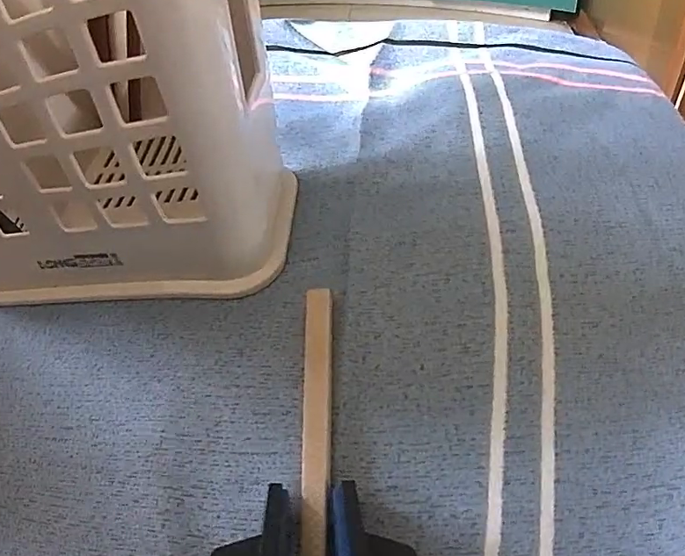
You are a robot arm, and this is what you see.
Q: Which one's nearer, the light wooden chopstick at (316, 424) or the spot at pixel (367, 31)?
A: light wooden chopstick at (316, 424)
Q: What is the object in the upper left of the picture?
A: A plastic basket
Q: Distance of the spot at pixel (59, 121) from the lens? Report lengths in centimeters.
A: 11.8
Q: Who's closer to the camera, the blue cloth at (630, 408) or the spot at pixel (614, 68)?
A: blue cloth at (630, 408)
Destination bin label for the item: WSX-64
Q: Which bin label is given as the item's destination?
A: The item's destination bin label is WSX-64.
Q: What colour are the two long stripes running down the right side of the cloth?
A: Cream or off-white
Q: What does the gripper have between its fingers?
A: A flat wooden stick
